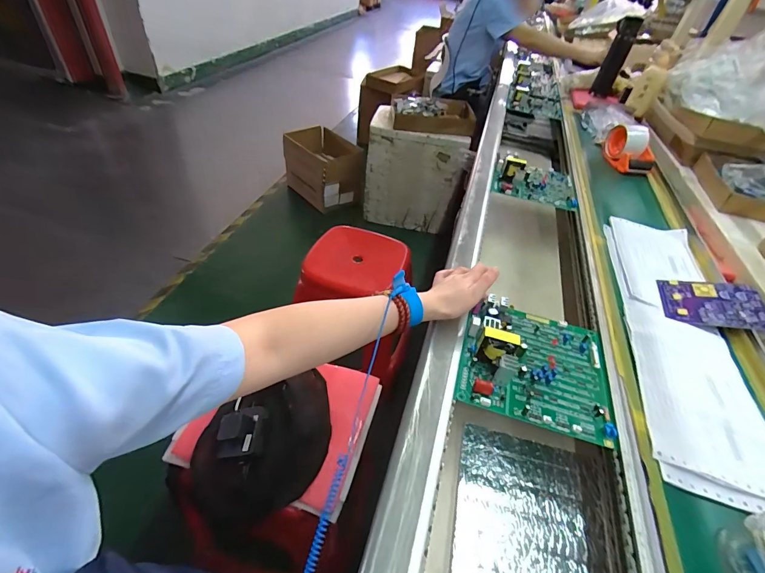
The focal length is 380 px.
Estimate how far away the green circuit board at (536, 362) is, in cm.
47.3
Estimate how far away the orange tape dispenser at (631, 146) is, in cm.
93.8
